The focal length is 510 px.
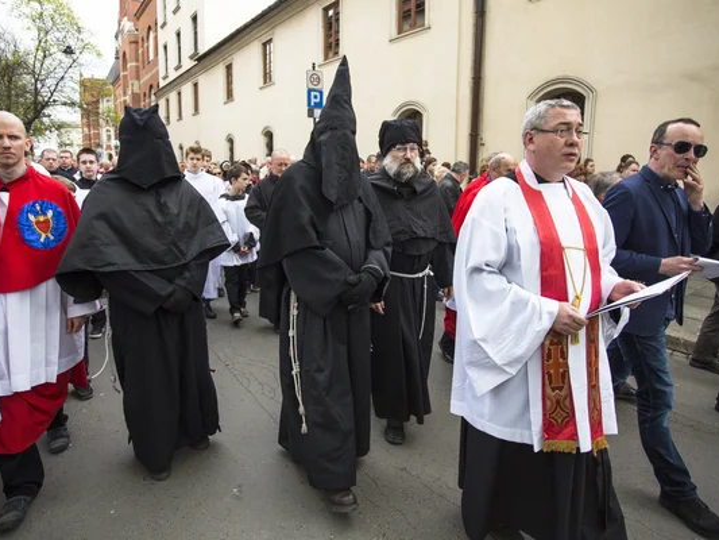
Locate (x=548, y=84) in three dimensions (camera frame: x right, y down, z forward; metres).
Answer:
(3.80, -3.74, 10.38)

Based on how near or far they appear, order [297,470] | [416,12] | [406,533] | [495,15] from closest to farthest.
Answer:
[406,533] → [297,470] → [495,15] → [416,12]

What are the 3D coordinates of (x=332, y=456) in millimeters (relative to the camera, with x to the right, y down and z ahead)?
(-148, 1012, 2750)

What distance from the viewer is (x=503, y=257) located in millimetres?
2194

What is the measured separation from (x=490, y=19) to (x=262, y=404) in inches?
408

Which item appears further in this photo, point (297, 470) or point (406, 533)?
point (297, 470)

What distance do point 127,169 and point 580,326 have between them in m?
2.55

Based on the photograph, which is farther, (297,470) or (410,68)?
(410,68)

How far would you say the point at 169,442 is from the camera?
3103 millimetres

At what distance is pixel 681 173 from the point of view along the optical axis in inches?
112

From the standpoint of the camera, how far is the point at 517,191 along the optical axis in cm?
226

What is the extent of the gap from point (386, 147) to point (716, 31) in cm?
758

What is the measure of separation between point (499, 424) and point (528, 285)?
632 millimetres

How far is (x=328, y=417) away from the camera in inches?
109

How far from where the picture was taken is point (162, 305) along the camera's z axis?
9.58 ft

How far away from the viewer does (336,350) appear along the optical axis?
2.82 metres

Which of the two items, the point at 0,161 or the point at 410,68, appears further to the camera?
the point at 410,68

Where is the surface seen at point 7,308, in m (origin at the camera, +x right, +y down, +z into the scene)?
(-1.88, 0.21, 2.65)

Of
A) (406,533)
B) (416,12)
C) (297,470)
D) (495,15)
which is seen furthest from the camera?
(416,12)

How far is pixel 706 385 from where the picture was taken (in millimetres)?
4698

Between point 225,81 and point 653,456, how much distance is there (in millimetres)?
25866

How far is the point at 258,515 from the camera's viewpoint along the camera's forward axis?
2.79 meters

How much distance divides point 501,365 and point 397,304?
4.67 feet
